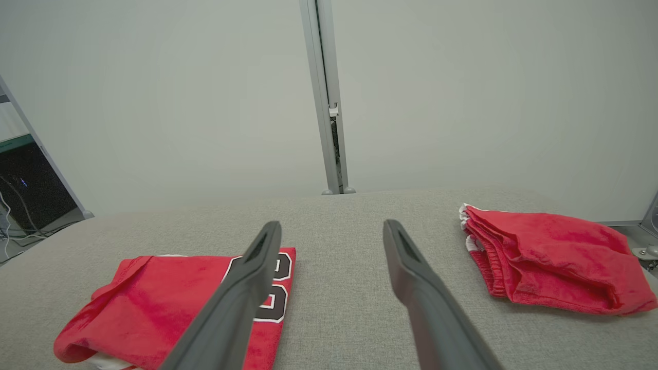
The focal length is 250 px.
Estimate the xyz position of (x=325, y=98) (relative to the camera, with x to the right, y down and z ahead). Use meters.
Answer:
(-0.008, -0.298, 0.709)

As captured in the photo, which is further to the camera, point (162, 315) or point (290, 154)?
point (290, 154)

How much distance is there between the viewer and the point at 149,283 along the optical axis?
11.32 inches

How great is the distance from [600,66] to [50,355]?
1161 millimetres

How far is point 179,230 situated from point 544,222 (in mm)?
568

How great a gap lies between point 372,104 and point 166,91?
0.60 m

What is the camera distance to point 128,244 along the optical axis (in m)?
0.45

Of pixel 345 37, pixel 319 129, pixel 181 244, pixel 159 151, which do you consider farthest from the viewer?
pixel 159 151

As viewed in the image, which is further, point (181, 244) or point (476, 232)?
point (181, 244)

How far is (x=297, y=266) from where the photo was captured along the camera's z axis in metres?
0.34

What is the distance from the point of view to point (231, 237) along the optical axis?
1.364ft

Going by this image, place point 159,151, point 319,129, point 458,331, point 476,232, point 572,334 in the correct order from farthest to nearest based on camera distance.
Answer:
1. point 159,151
2. point 319,129
3. point 476,232
4. point 572,334
5. point 458,331

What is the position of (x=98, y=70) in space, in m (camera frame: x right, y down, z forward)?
(-0.678, -0.400, 0.723)

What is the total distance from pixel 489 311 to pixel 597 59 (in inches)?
29.81

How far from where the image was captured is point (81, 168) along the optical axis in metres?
0.90

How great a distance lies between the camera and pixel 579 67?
0.59 meters

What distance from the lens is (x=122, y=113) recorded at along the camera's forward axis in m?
0.78

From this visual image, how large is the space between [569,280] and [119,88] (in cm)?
109.0

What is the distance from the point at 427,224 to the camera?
1.269ft

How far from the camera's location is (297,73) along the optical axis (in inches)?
26.82

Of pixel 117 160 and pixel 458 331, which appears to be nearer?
pixel 458 331

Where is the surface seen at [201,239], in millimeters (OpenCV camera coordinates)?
(-212, 58, 423)

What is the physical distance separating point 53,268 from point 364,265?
0.53 meters
